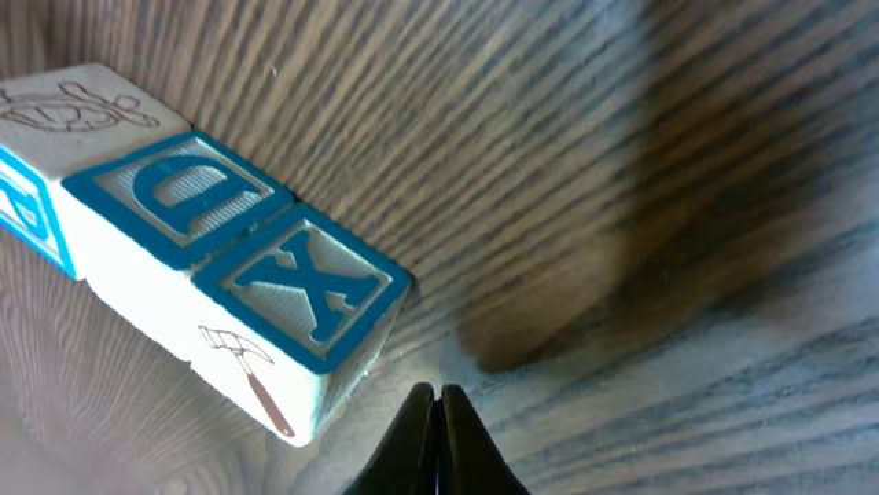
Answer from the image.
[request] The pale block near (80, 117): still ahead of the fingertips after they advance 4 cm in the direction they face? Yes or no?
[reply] No.
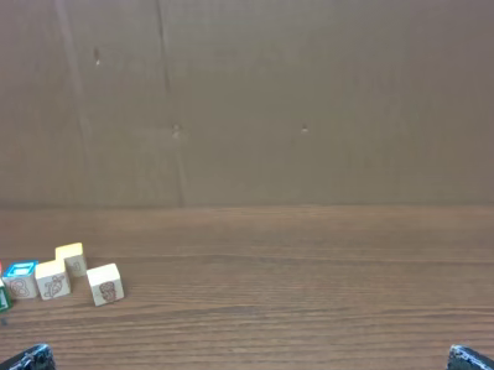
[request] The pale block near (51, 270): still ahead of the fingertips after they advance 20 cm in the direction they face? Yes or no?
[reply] Yes.
